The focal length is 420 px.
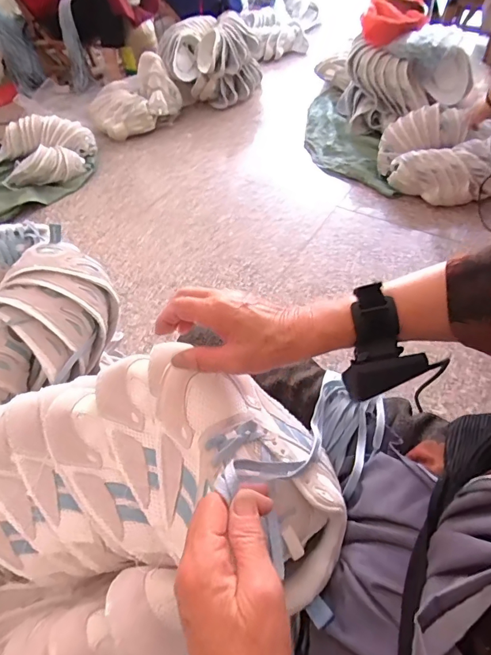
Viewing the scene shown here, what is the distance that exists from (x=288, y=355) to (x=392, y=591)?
0.599ft

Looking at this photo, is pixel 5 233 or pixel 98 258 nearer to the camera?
pixel 5 233

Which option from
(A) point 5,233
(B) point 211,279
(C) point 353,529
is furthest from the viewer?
(B) point 211,279

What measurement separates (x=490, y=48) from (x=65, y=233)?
2184 millimetres

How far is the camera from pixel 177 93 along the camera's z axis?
177.9 centimetres

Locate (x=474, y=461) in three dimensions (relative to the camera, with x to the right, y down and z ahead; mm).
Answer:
(183, 106, 330)

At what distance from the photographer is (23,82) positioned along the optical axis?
7.064 ft

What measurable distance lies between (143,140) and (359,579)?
1.803 m

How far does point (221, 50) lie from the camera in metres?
1.730

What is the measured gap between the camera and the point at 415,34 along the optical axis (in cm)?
135.3

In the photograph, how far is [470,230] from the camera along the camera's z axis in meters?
1.180

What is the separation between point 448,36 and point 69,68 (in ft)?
5.829

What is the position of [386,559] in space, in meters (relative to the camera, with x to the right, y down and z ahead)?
(0.109, 0.178, 0.326)

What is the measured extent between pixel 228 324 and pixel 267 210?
1.111 meters

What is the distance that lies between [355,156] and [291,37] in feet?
3.976

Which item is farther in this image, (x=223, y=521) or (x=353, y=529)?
(x=353, y=529)

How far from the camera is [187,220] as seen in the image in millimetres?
1380

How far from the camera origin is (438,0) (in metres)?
1.869

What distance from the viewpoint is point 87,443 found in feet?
1.399

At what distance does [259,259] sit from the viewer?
48.64 inches

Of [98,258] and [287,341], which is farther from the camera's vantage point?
[98,258]

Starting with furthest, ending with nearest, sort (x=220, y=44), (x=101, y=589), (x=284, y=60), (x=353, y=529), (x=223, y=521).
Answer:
(x=284, y=60), (x=220, y=44), (x=101, y=589), (x=353, y=529), (x=223, y=521)

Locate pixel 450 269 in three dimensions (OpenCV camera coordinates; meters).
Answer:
(0.164, -0.046, 0.322)
